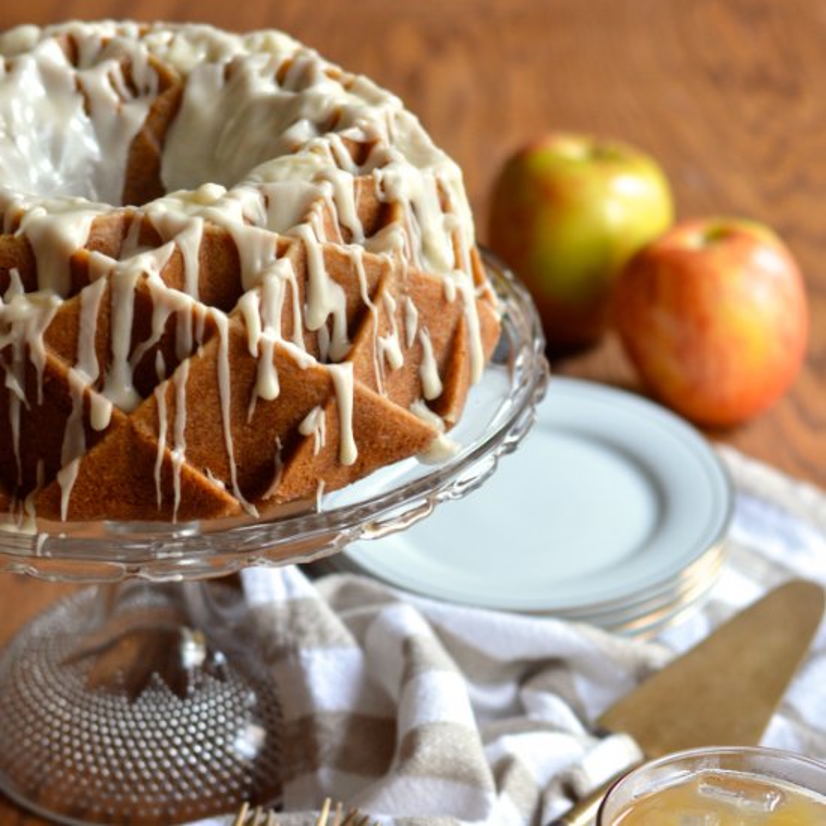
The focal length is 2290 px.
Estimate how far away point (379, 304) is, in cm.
65.2
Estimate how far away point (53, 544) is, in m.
0.625
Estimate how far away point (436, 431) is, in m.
0.660
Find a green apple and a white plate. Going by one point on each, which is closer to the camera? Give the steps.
Green apple: pixel (575, 226), depth ≈ 94.1 cm
White plate: pixel (571, 514), depth ≈ 82.7 cm
Comparison: 82.7 < 94.1
Closer to the camera: white plate
